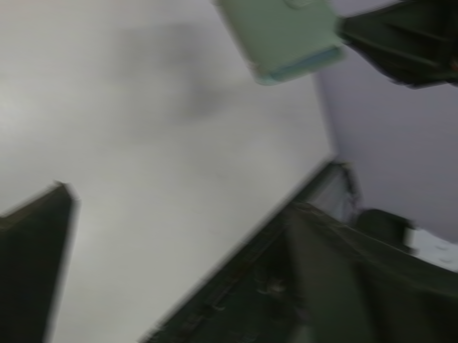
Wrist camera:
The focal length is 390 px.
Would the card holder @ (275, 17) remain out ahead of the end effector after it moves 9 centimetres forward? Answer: yes
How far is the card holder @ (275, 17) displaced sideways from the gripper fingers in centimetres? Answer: 6.8 centimetres right
